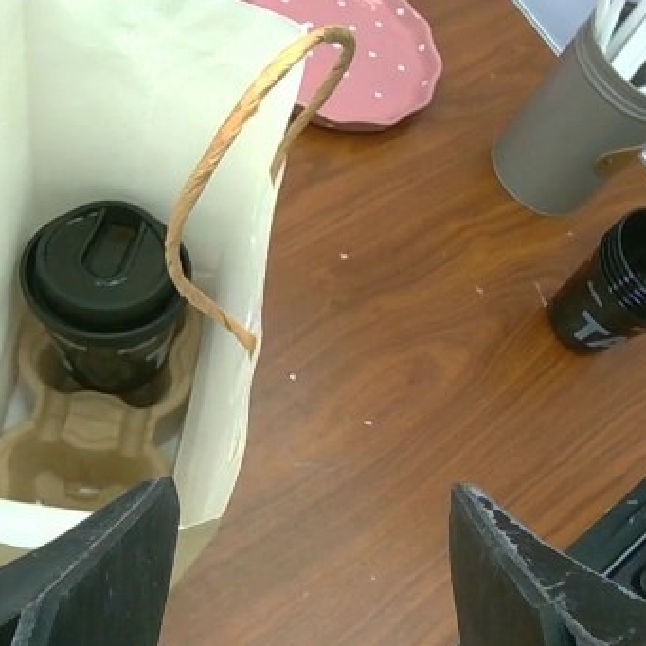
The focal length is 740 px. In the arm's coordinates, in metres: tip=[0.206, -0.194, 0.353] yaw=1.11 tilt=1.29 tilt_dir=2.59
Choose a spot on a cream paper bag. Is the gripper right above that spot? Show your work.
Cream paper bag: pixel (88, 74)
Going straight down, the gripper lands at: (160, 639)
Gap right in the image: about -0.073 m
Gap up in the image: about 0.221 m
Image right, in the arm's axes = (cos(yaw), sin(yaw)) = (cos(1.11), sin(1.11)) = (0.445, 0.896)
Image up, in the arm's axes = (-sin(yaw), cos(yaw)) = (-0.896, 0.445)
Move = gap right * image right + gap up * image up = -0.073 * (0.445, 0.896) + 0.221 * (-0.896, 0.445) = (-0.231, 0.033) m
New position = tip + move = (0.206, -0.194) + (-0.231, 0.033) = (-0.025, -0.161) m
Distance to move = sqrt((-0.231)^2 + 0.033^2) = 0.233 m
Lined up (within 0.02 m)? 0.233 >= 0.02, so no
